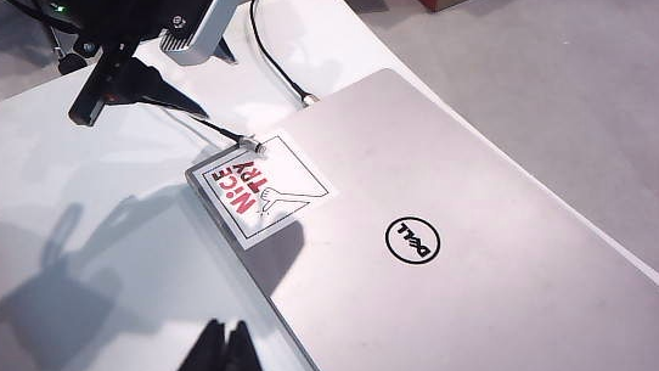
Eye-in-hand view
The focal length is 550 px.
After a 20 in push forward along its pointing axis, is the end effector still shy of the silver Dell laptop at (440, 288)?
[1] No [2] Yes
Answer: [1] No
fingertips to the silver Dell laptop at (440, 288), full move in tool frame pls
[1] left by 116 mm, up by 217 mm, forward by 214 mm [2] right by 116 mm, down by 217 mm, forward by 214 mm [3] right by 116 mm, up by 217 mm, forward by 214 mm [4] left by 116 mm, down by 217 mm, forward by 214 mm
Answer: [2] right by 116 mm, down by 217 mm, forward by 214 mm
